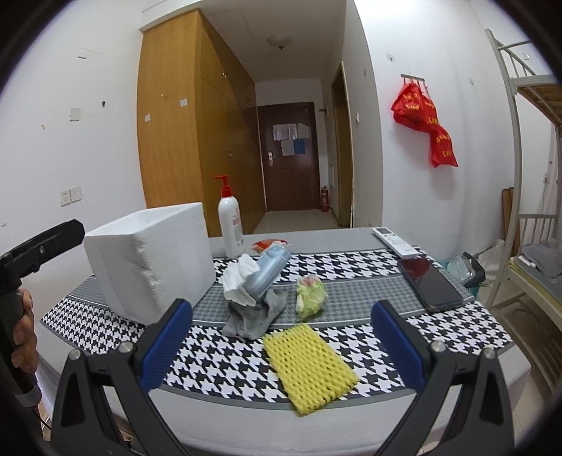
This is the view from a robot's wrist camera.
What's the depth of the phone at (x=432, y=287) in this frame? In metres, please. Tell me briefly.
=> The depth of the phone at (x=432, y=287) is 0.296 metres.
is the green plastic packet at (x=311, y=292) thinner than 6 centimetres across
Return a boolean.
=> true
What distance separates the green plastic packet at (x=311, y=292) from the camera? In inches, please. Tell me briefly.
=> The green plastic packet at (x=311, y=292) lies at roughly 12.0 inches from the camera.
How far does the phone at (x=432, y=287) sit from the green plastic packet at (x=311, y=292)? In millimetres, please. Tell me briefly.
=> distance from the green plastic packet at (x=311, y=292) to the phone at (x=432, y=287) is roughly 214 millimetres
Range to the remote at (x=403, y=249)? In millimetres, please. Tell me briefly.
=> Relative to the camera, the remote at (x=403, y=249) sits at a depth of 437 millimetres.
